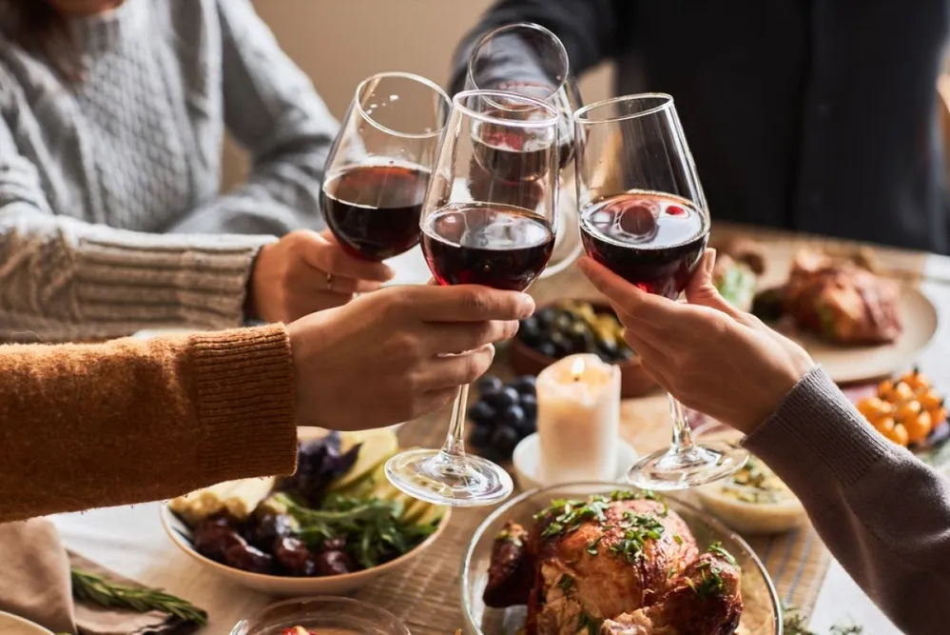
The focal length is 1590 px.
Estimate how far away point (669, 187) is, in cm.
95.9
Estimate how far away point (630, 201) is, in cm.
96.1
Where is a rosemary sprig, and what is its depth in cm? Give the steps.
Location: (132, 597)
Edges: (72, 582), (207, 616)
Size in the image = √((207 − 72)² + (616 − 582)²) = 139 px
True size ≈ 9.3 cm
Distance from the camera = focal length × true size ÷ size in the image = 1590 × 9.3 ÷ 139 = 106.4 cm
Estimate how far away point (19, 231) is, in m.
1.30
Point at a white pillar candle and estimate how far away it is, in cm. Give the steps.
Location: (578, 420)
Edges: (574, 481), (582, 355)
Size in the image = √((582 − 574)² + (481 − 355)²) = 126 px
True size ≈ 9.4 cm
Distance from the camera = focal length × true size ÷ size in the image = 1590 × 9.4 ÷ 126 = 118.6 cm
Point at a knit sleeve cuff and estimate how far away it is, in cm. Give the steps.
Location: (245, 403)
Edges: (242, 328), (249, 473)
Size in the image = √((249 − 242)² + (473 − 328)²) = 145 px
True size ≈ 8.6 cm
Distance from the camera = focal length × true size ÷ size in the image = 1590 × 8.6 ÷ 145 = 94.3 cm
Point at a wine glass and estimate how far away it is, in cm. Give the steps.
Location: (485, 250)
Edges: (445, 502), (508, 93)
Size in the image = √((508 − 445)² + (502 − 93)²) = 414 px
True size ≈ 23.6 cm
Distance from the camera = focal length × true size ÷ size in the image = 1590 × 23.6 ÷ 414 = 90.6 cm
